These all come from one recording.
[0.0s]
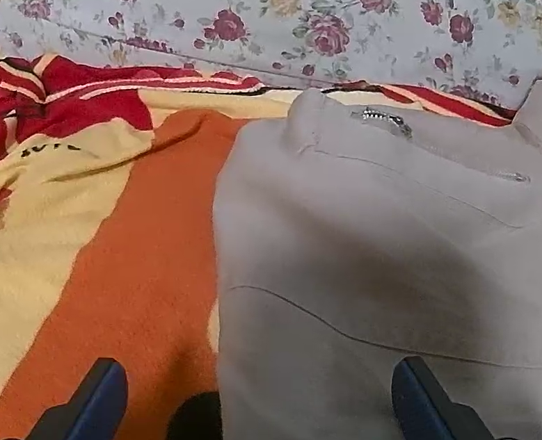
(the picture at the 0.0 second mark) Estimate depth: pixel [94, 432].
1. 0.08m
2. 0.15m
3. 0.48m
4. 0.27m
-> 1. 0.08m
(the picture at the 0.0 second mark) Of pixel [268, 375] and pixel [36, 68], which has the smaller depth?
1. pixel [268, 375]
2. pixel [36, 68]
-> 1. pixel [268, 375]
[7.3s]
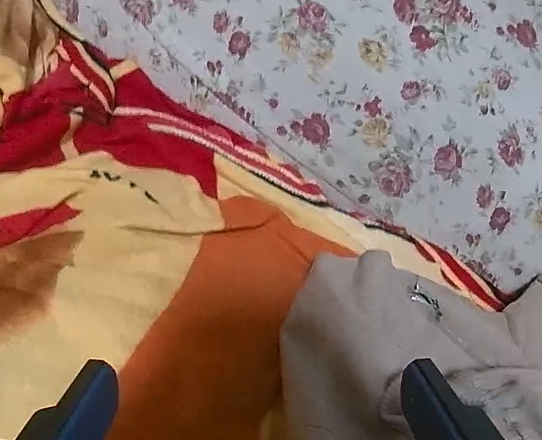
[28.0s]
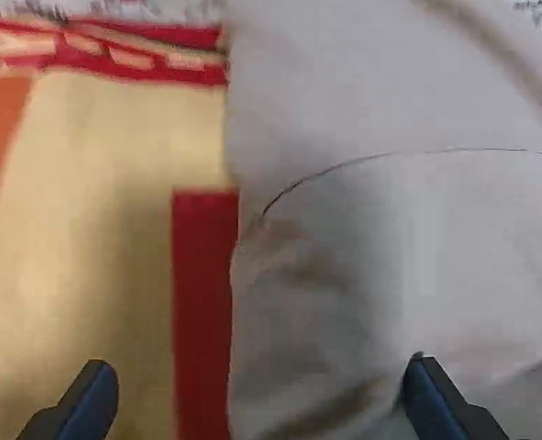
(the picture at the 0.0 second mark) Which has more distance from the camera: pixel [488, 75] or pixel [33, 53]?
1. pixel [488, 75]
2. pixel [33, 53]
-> 2. pixel [33, 53]
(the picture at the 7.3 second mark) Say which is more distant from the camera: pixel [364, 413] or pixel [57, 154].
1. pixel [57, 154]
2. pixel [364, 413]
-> 1. pixel [57, 154]
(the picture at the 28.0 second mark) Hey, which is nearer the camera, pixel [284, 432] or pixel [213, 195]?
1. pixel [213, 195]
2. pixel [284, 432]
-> 2. pixel [284, 432]
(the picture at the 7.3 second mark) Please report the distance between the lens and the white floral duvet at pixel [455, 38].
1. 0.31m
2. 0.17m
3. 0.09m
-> 1. 0.31m
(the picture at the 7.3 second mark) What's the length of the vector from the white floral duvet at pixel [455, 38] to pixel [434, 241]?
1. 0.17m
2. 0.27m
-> 1. 0.17m
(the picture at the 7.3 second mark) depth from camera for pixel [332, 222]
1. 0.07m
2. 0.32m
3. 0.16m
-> 2. 0.32m
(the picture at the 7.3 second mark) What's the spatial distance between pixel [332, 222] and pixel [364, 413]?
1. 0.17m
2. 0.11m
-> 1. 0.17m
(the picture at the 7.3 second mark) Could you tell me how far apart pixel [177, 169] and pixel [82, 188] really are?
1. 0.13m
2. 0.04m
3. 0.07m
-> 3. 0.07m
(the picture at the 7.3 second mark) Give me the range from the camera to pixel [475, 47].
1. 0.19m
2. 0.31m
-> 2. 0.31m
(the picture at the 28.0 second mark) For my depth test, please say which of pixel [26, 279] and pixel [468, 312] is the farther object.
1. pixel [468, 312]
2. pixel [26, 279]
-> 2. pixel [26, 279]
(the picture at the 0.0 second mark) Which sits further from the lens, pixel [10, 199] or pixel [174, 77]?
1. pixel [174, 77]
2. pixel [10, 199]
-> 1. pixel [174, 77]
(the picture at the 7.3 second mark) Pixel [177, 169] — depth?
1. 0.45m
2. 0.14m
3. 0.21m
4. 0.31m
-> 4. 0.31m
